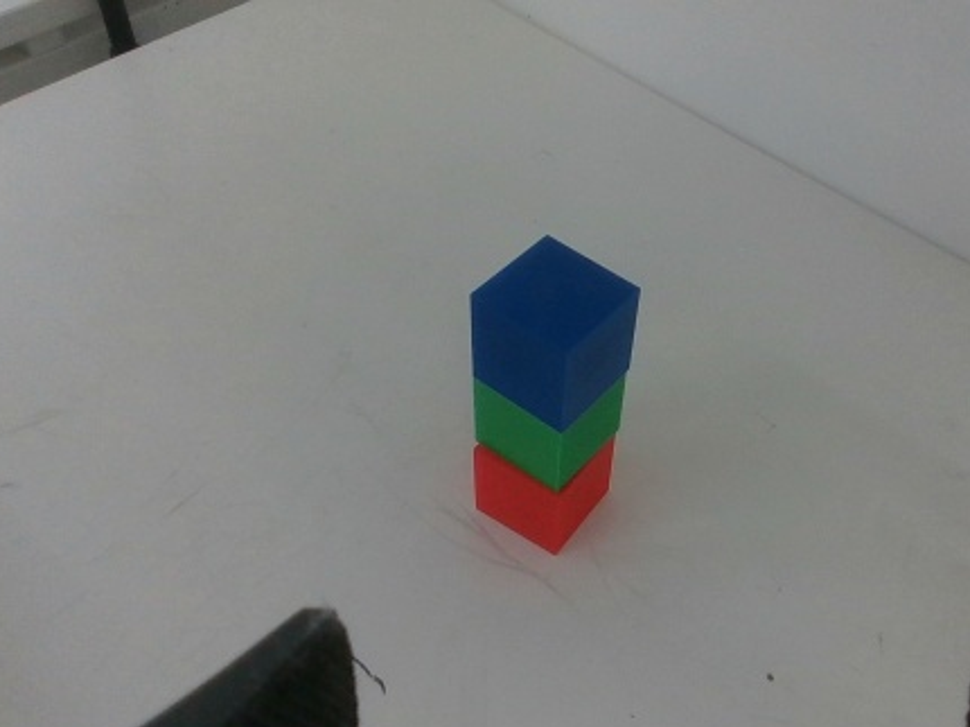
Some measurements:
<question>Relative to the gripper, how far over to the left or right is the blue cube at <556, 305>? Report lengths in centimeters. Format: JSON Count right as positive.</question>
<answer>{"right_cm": -3.1}</answer>
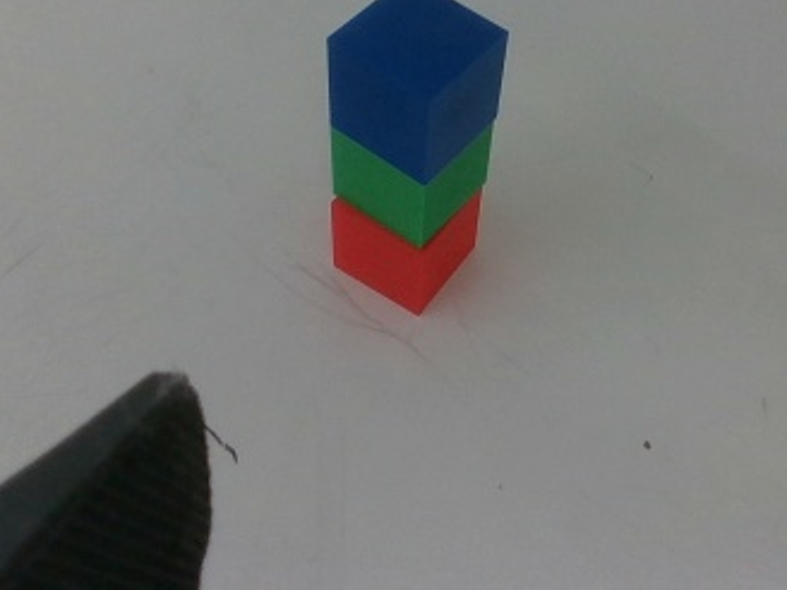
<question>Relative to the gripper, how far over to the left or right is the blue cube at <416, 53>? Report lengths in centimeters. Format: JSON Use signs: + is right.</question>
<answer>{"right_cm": -3.3}</answer>
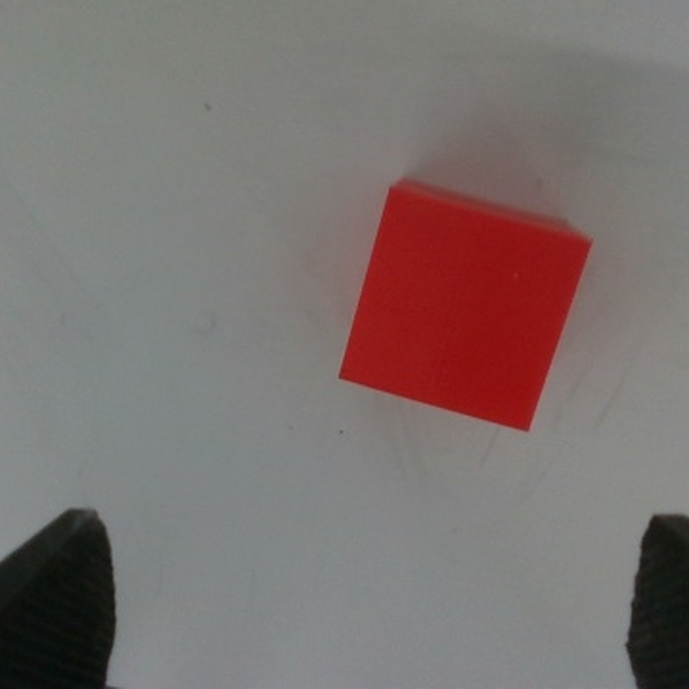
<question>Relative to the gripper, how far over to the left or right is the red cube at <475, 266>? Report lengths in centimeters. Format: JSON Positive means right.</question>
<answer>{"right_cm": 2.8}</answer>
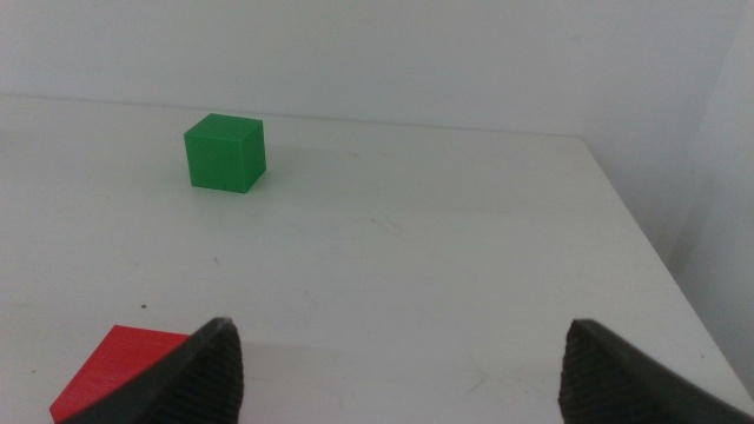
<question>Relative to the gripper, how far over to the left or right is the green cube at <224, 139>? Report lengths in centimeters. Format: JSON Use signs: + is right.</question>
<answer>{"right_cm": -14.0}</answer>
